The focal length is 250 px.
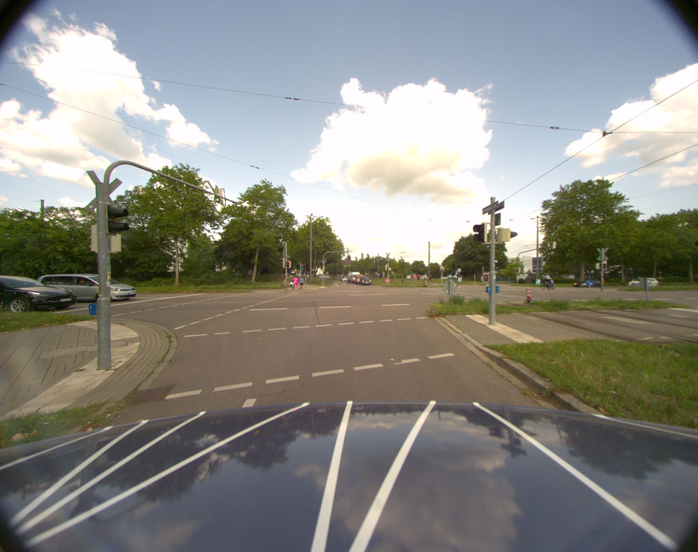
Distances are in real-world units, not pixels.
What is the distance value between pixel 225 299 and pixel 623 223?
58.3 m

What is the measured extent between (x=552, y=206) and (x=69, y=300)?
59.9 meters

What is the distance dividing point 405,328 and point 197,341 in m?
5.85

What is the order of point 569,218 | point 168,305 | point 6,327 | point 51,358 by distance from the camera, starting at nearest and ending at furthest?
point 51,358
point 6,327
point 168,305
point 569,218

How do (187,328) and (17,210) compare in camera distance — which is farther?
(17,210)

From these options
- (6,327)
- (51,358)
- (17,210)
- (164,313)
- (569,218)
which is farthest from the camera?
(569,218)

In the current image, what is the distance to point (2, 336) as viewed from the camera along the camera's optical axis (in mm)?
6939

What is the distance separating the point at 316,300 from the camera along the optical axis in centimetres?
1553

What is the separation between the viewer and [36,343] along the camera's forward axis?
20.7 feet

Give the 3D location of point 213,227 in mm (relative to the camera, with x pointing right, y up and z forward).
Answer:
(-17976, 6673, 32241)

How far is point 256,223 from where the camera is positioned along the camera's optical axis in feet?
121

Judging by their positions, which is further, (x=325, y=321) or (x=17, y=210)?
(x=17, y=210)

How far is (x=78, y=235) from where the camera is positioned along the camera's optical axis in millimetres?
28046

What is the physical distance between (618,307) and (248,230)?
3413cm

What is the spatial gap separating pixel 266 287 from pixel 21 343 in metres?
22.9

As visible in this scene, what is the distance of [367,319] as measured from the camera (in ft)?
29.3

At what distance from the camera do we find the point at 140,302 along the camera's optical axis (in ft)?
48.5

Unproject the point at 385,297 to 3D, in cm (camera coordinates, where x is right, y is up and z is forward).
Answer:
(241, -132, 1700)

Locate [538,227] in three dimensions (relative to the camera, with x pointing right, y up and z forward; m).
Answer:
(31.38, 8.54, 40.91)

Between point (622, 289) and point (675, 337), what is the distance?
28.3 meters

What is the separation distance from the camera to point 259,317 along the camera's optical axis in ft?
32.3

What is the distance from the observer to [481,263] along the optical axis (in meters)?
57.4
